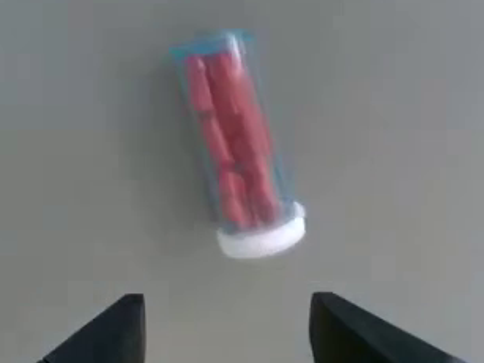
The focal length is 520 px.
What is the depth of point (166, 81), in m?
0.153
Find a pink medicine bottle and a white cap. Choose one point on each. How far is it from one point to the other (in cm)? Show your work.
Pink medicine bottle: pixel (232, 139), depth ≈ 14.8 cm
White cap: pixel (260, 237), depth ≈ 15.1 cm
Gap in the image plane ≈ 2.9 cm
Depth gap = 15.1 − 14.8 = 0.3 cm
Total distance = √(gap in the image plane² + depth gap²) = √(2.9² + 0.3²) = 2.9 cm
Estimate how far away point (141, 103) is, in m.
0.153
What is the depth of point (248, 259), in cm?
17.7
